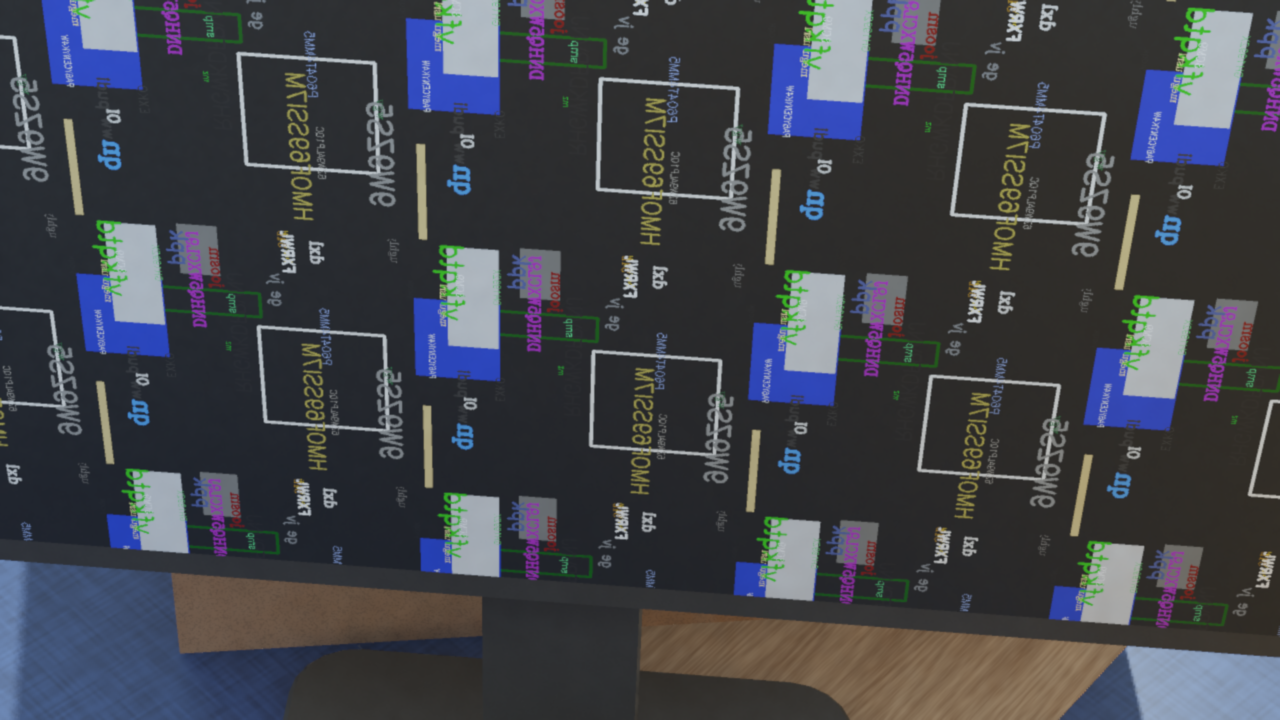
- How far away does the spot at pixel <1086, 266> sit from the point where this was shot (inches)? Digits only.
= 35.6
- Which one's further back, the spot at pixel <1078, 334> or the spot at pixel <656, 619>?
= spot at pixel <656, 619>
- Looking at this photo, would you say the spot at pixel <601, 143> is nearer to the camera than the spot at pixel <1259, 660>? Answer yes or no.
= Yes
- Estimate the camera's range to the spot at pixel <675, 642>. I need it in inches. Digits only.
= 47.1
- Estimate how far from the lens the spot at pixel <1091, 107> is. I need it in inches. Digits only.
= 34.0
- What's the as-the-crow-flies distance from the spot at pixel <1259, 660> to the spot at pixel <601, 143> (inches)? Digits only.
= 17.6
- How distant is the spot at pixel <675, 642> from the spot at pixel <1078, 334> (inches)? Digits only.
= 12.7
